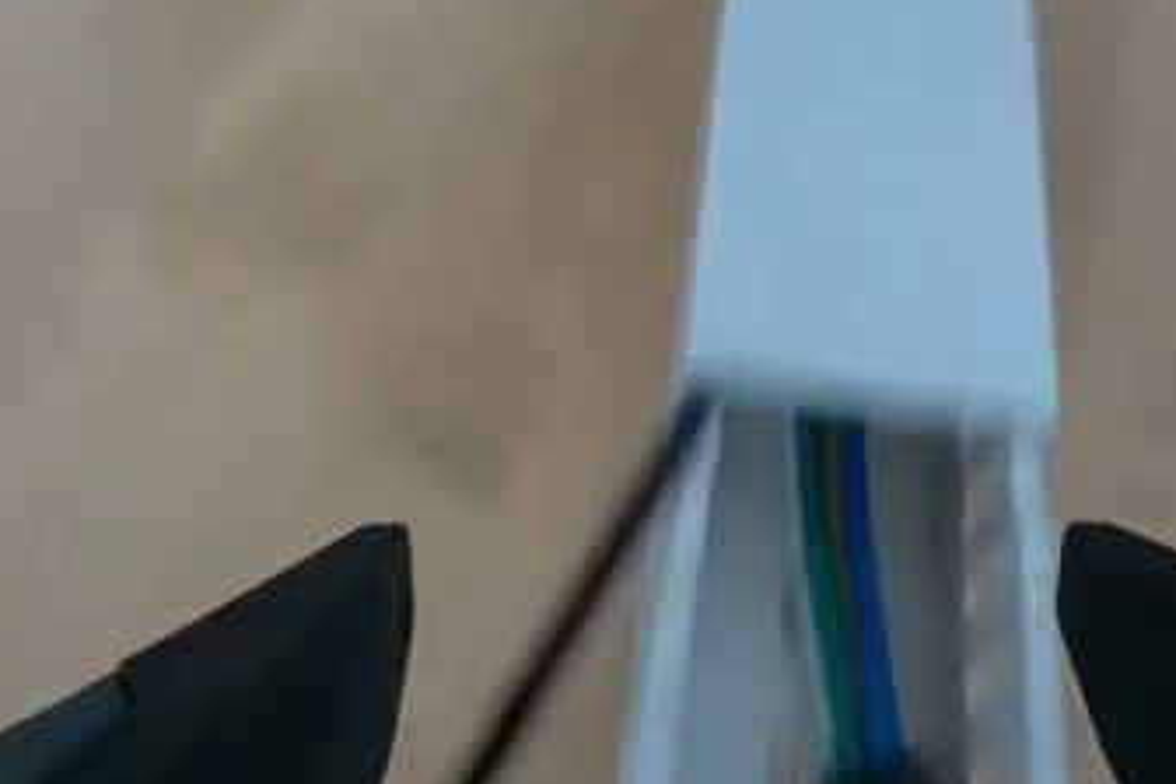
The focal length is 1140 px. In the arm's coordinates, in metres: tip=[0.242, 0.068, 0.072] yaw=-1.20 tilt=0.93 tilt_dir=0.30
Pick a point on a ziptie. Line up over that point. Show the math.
Ziptie: at (519, 701)
Where the gripper would land: (675, 764)
Offset right in the picture: about -0.024 m
Offset up in the picture: about 0.008 m
Picture right, in the arm's axes = (cos(yaw), sin(yaw)) = (cos(-1.20), sin(-1.20)) = (0.362, -0.932)
Picture up, in the arm's axes = (-sin(yaw), cos(yaw)) = (0.932, 0.362)
Move = offset right * picture right + offset up * picture up = -0.024 * (0.362, -0.932) + 0.008 * (0.932, 0.362) = (-0.001, 0.025) m
New position = tip + move = (0.242, 0.068) + (-0.001, 0.025) = (0.241, 0.093) m
Distance to move = sqrt((-0.001)^2 + 0.025^2) = 0.025 m
Lined up before moving (within 0.02 m)? 0.025 >= 0.02, so no
